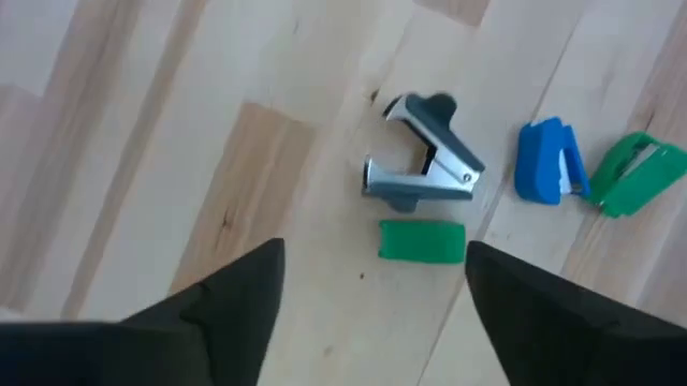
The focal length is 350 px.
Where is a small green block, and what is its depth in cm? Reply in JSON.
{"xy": [422, 240], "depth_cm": 15.0}
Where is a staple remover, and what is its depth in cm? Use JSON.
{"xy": [449, 161], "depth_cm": 15.5}
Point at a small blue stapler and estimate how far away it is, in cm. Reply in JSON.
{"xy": [550, 161], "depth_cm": 15.5}
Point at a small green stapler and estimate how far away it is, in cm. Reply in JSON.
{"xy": [633, 171], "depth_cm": 15.2}
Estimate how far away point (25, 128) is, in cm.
16.2
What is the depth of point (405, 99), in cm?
14.4
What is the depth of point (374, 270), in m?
0.172
